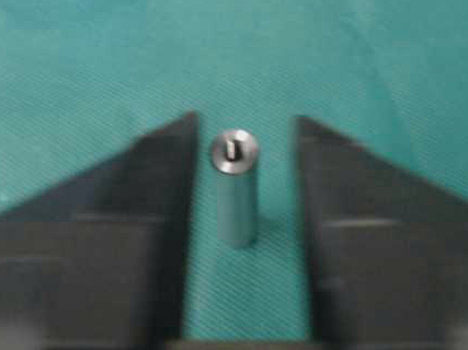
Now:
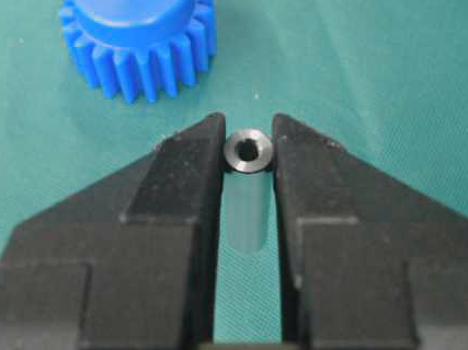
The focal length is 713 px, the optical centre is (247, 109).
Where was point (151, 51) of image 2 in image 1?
out of view
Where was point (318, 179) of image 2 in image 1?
on the gripper
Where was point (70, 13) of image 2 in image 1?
out of view
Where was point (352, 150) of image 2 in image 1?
[336, 23]
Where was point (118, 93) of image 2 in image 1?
out of view
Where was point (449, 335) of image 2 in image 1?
on the gripper
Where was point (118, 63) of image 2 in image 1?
out of view
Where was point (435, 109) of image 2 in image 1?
out of view
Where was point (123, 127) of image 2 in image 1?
[59, 6]
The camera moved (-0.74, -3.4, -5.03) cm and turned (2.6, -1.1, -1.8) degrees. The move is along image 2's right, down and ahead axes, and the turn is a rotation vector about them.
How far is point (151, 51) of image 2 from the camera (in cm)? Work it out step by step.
Match in image 1: out of view, so can't triangulate
Estimated depth ≈ 28.7 cm
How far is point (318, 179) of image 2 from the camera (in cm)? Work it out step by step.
Match in image 1: it moves with the camera, so can't triangulate
Estimated depth ≈ 11.2 cm
